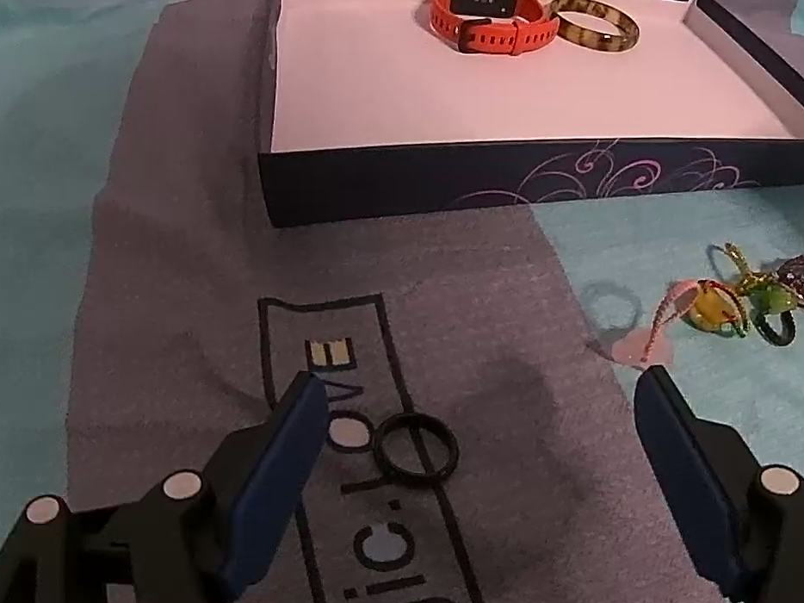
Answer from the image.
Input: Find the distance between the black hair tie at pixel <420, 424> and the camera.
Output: About 13.7 cm.
